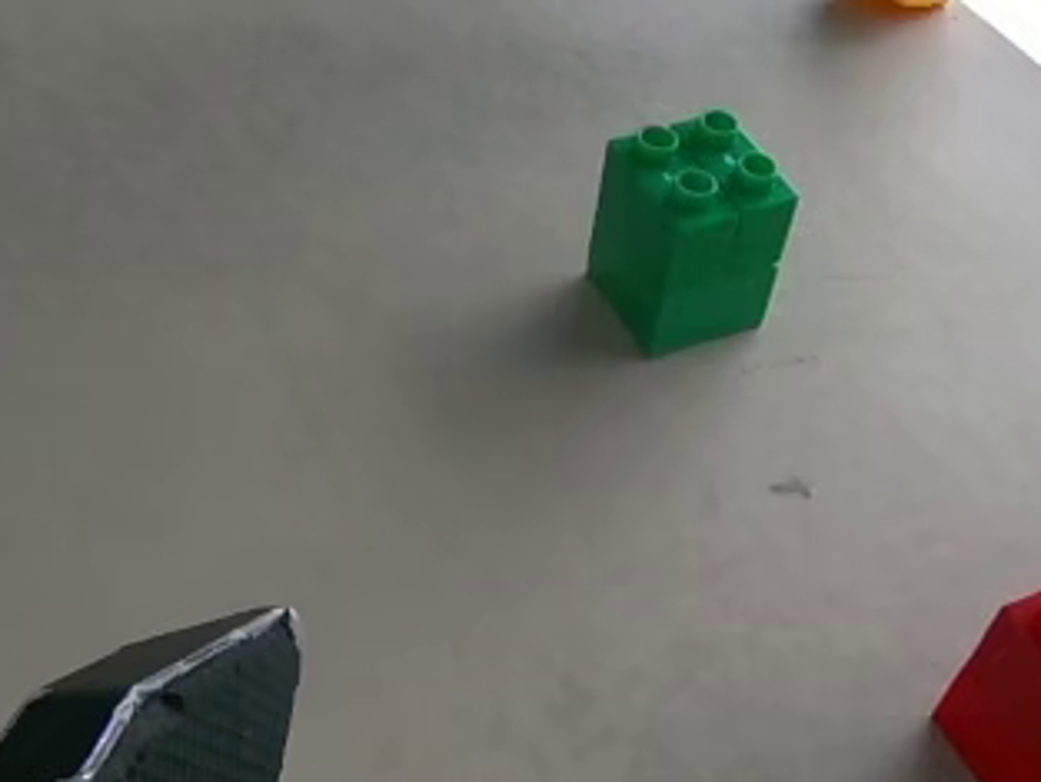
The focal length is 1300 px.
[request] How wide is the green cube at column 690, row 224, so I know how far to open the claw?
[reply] Looks like 4.7 centimetres.
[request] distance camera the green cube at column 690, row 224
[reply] Estimated at 25.7 centimetres.
